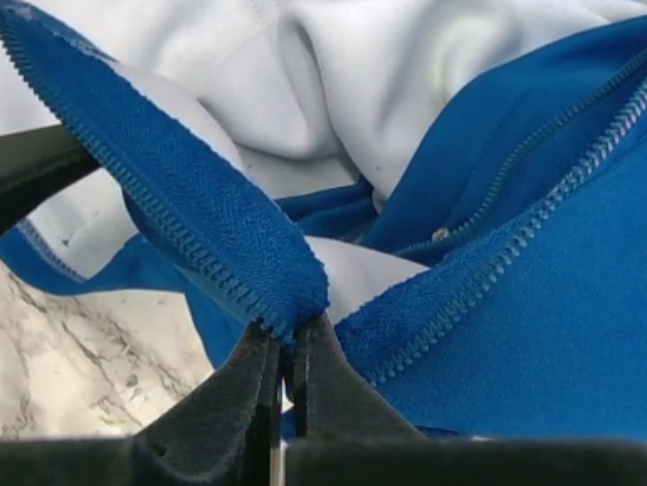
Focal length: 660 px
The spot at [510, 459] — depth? 3.3 cm
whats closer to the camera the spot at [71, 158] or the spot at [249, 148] the spot at [71, 158]
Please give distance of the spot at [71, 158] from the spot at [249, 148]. 16.9 cm
